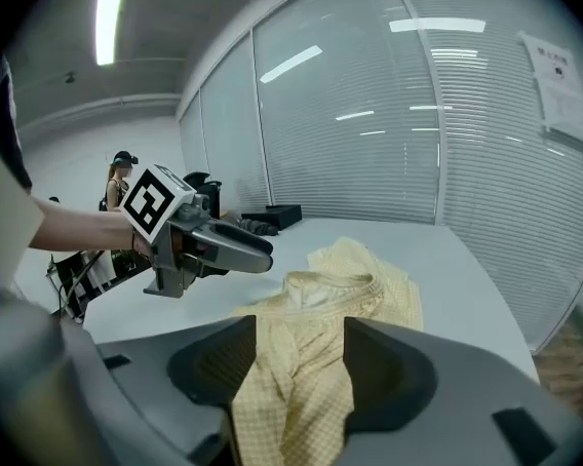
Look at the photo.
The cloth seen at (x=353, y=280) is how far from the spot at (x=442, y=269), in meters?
roughly 0.258 meters
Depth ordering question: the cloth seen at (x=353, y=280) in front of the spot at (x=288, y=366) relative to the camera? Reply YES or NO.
NO
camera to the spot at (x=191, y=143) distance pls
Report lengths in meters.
The camera is 1.857 meters from the spot at (x=191, y=143).
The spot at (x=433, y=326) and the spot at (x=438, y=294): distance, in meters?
Around 0.085 meters.
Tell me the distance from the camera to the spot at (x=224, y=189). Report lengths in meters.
Its depth is about 1.602 meters.
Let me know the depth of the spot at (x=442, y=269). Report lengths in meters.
Close to 0.259 meters.
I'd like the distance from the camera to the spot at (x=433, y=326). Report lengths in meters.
The camera is 0.153 meters from the spot at (x=433, y=326).
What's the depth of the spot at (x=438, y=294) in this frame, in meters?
That's 0.203 meters.
